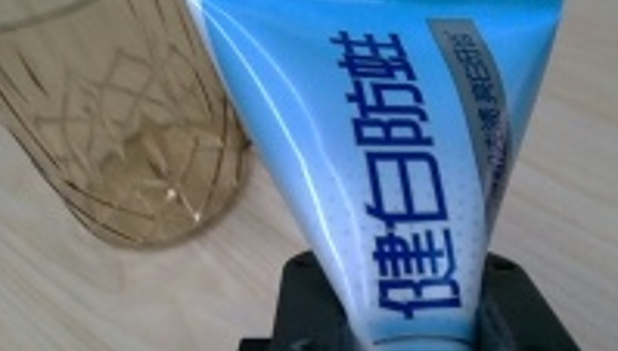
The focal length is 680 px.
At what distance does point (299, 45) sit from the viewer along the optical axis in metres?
0.09

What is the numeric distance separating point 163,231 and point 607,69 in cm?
18.2

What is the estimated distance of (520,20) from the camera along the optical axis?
10.0 centimetres

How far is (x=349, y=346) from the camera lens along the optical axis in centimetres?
8.1

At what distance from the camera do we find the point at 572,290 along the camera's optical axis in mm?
206

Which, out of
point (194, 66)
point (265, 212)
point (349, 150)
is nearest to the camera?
point (349, 150)

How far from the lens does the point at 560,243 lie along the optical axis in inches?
8.60

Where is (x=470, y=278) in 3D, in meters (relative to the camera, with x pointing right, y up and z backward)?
(0.021, -0.013, -0.085)

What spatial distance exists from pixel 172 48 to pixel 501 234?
12.1 centimetres

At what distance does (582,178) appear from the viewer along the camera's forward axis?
0.768ft

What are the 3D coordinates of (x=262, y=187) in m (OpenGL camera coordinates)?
(-0.017, -0.005, -0.260)

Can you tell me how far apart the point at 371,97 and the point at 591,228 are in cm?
15.6

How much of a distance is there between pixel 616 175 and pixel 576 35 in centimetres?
7.8

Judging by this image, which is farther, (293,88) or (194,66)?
(194,66)

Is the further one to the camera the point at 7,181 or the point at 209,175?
the point at 7,181

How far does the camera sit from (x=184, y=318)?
0.744 ft

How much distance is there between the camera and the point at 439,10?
99 mm
